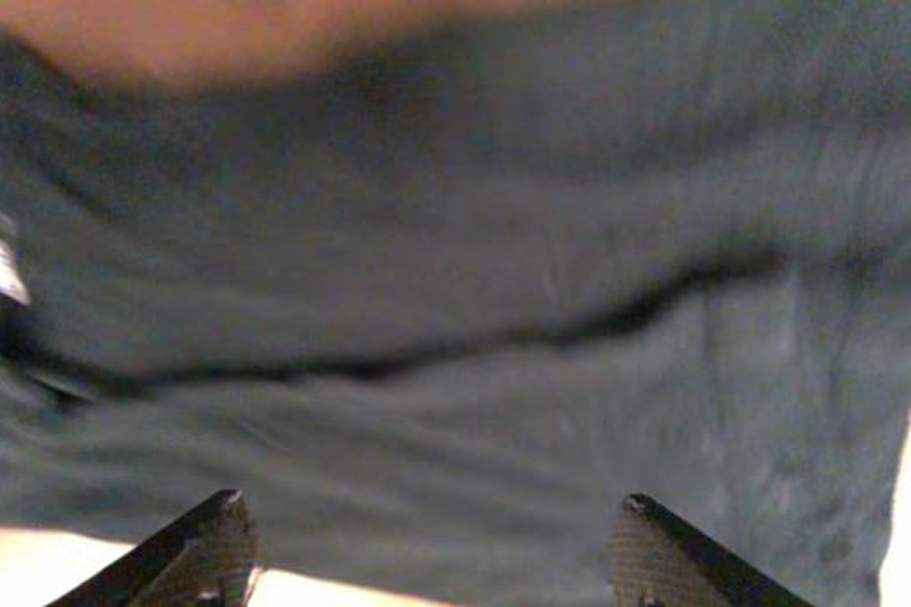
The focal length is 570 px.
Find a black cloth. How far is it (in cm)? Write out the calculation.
Location: (476, 286)
Opposite edges: (421, 41), (421, 595)
Size in the image = 595 − 41 = 554 px
Physical size ≈ 24.0 cm
Depth = focal length × physical size / size in the image = 570 × 24.0 / 554 = 24.7 cm
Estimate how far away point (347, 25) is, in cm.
23.3
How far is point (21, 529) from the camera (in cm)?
34.8
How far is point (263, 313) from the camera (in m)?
0.269
